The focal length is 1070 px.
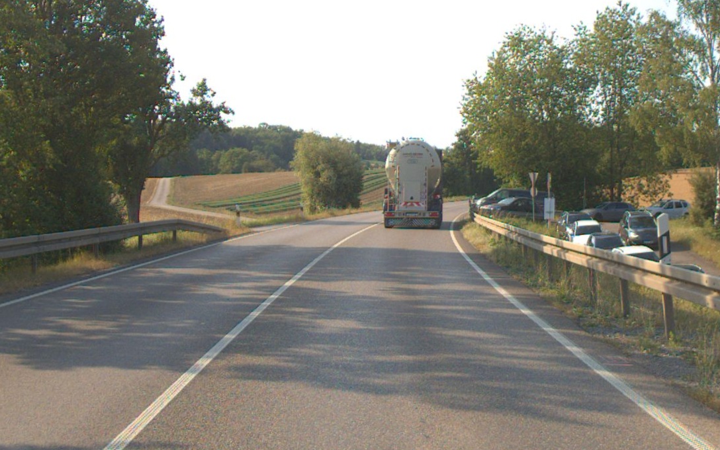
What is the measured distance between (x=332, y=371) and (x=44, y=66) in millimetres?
19487

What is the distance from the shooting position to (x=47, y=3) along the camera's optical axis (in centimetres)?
2956

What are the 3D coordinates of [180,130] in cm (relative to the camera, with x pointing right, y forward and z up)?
(-994, 5945, 500)

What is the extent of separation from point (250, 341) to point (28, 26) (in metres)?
16.6

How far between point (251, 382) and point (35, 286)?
10023 mm

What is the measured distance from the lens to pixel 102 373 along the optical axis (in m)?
9.17

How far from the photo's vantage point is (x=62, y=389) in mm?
8342

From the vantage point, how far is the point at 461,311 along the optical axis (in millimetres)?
13983

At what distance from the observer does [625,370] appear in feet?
30.7

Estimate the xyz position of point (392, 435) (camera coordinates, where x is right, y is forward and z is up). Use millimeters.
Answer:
(208, 6772, -1261)

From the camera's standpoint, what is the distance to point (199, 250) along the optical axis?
92.3ft

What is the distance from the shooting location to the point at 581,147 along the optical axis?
79.1m

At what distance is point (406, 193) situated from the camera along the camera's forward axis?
4619cm

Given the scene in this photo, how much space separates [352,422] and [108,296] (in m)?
9.43

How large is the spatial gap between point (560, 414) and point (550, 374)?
1552mm

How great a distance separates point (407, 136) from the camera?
154ft

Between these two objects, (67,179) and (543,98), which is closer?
(67,179)

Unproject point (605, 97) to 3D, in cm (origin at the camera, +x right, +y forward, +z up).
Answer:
(1820, 7846, 897)

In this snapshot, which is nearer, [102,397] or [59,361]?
[102,397]

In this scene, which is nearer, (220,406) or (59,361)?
(220,406)

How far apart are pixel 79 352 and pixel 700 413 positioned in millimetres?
5884

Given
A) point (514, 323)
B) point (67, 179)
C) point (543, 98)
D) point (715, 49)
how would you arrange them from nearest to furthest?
point (514, 323), point (67, 179), point (715, 49), point (543, 98)

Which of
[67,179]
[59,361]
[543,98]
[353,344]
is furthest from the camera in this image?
[543,98]
